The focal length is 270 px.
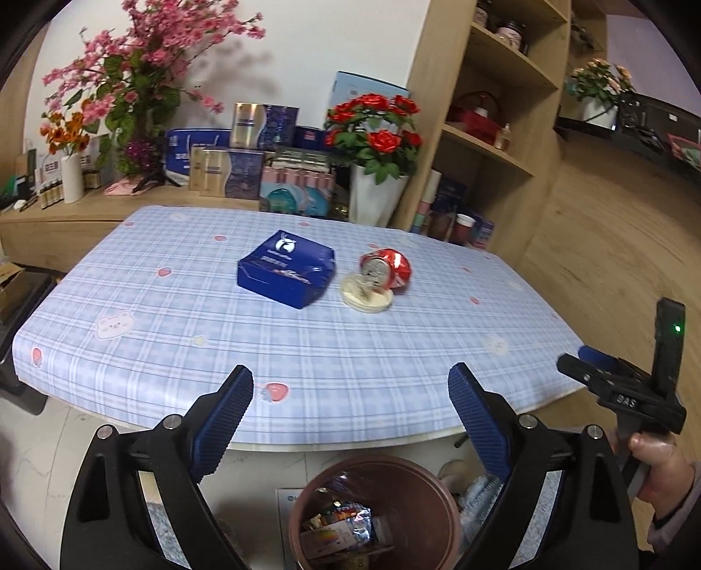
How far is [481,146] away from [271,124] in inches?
25.84

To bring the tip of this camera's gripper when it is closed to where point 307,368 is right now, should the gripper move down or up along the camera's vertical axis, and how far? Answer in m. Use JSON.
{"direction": "down", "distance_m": 0.057}

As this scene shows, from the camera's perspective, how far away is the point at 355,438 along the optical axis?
0.26 metres

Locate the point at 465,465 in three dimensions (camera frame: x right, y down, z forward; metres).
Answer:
(0.354, 0.525, 0.633)

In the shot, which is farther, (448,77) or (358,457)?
(448,77)

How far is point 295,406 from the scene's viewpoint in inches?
10.22

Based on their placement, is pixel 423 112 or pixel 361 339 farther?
pixel 423 112

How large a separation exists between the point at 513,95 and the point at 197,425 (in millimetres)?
1302

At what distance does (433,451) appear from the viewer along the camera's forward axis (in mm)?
718

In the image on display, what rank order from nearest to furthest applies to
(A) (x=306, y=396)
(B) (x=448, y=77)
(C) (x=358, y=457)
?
(A) (x=306, y=396), (C) (x=358, y=457), (B) (x=448, y=77)

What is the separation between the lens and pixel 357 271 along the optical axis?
52.4 centimetres

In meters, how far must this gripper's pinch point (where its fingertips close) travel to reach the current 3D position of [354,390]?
0.18

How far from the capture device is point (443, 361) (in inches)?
14.54

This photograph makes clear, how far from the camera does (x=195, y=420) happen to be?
0.07 m

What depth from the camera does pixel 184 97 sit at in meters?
0.66

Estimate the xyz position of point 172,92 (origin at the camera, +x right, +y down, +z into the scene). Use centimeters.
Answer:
(-63.2, -71.3, 60.6)

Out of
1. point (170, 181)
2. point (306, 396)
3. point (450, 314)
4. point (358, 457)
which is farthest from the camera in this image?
point (170, 181)

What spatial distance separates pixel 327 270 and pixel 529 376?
40.8 cm

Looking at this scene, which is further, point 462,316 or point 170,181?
point 170,181

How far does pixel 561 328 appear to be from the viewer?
22.17 inches

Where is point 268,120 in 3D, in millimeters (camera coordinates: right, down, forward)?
(-256, -543, 708)

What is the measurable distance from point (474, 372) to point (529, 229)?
77.6cm

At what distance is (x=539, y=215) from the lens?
806 mm

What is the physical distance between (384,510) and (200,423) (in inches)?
23.22

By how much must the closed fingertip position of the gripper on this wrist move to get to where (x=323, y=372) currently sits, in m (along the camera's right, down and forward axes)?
(-0.029, 0.061, 0.178)

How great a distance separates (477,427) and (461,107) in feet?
3.61

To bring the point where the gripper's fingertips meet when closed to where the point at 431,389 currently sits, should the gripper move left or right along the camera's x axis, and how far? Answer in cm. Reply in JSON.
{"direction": "right", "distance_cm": 10.7}
